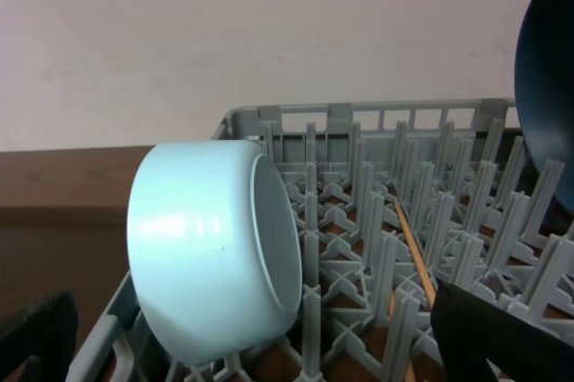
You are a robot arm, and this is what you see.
To line the gripper up with the white bowl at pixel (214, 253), it needs to move 0.7 inches to the left.
The along-axis distance from the fingertips to the white bowl works out to 1.6 inches.
